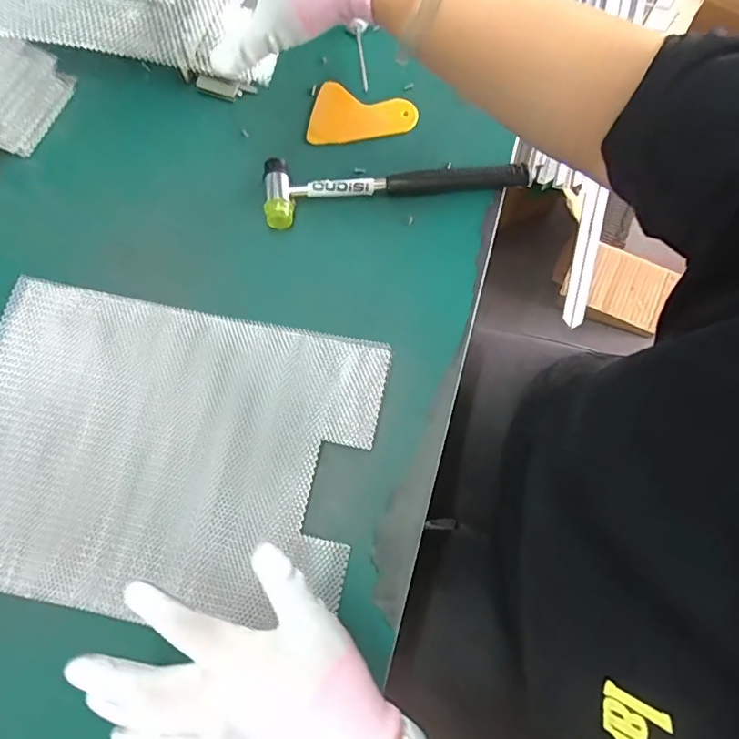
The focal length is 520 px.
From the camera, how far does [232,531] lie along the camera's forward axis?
1.343 feet

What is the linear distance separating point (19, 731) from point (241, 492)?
0.228 m

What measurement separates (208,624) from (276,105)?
0.460m

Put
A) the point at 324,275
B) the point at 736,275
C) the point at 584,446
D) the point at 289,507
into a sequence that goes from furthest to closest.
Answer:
the point at 324,275 > the point at 289,507 > the point at 584,446 > the point at 736,275

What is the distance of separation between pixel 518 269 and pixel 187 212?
0.915 meters

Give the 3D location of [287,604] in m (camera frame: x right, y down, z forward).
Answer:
(-0.051, 0.146, 0.325)

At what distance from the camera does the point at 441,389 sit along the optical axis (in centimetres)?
44.7

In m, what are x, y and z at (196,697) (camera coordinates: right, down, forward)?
(-0.098, 0.186, 0.297)

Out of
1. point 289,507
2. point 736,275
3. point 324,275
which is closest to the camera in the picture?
point 736,275

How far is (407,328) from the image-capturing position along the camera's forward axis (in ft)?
1.513

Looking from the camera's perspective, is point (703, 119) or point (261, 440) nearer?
point (703, 119)

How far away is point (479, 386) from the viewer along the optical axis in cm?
56.3

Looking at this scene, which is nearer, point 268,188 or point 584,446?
point 584,446

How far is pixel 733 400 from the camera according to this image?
25.1 centimetres

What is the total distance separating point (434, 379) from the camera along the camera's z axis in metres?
0.450

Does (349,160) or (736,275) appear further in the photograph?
(349,160)

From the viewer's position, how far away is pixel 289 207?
1.550 feet

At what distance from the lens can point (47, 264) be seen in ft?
1.651

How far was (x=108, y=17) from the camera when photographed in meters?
0.484

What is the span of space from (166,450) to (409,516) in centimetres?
20.9

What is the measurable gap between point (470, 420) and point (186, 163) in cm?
38.5

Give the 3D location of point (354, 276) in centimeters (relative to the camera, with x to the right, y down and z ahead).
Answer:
(-1.4, -8.4, 47.2)

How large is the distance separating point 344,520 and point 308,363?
133 mm
